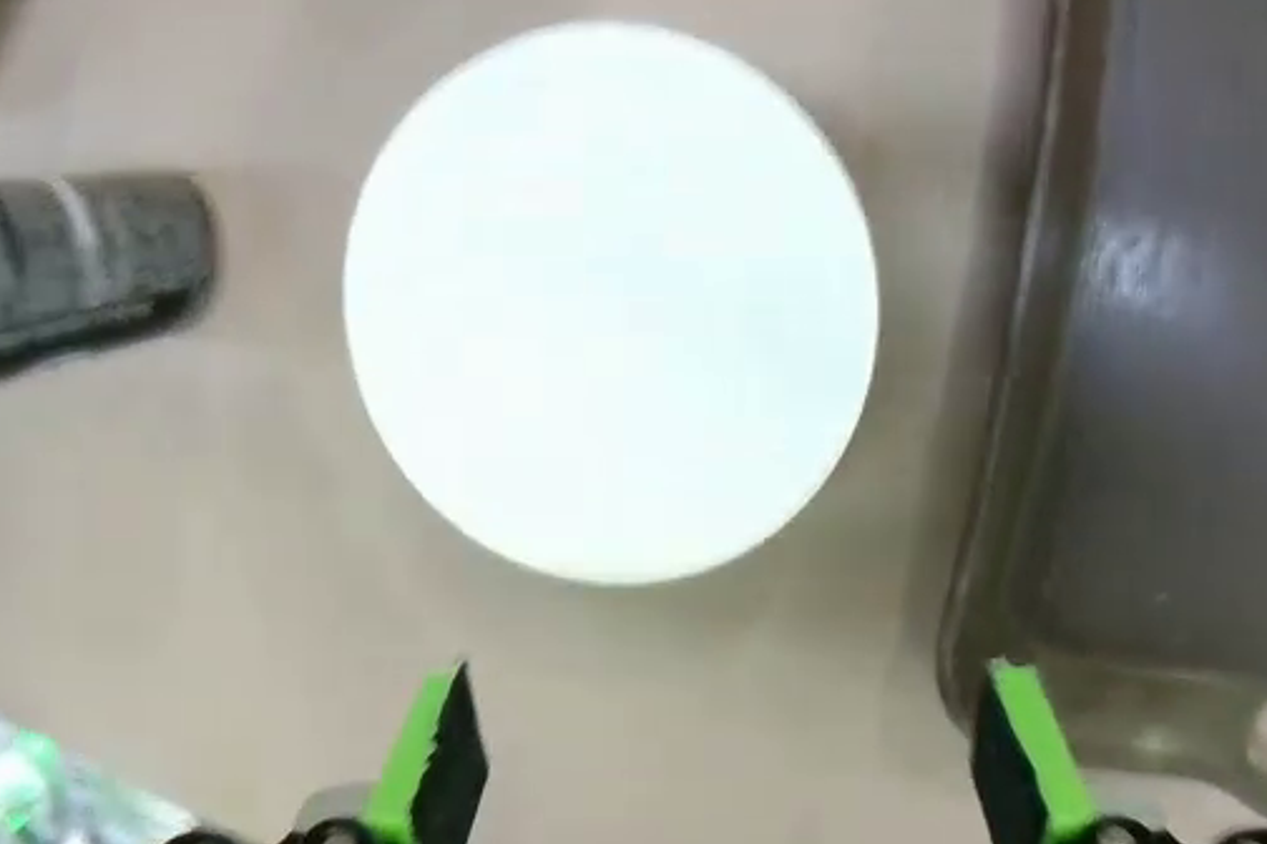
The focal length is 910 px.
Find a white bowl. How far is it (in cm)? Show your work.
Position in the image: (612, 302)
Opposite edges: (610, 23), (610, 584)
Apparent size = 584 - 23 = 561 px
Actual size ~ 11.4 cm
Depth = focal length * actual size / apparent size = 910 * 11.4 / 561 = 18.5 cm
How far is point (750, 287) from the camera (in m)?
0.17
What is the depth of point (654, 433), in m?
0.18
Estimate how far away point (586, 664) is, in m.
0.26
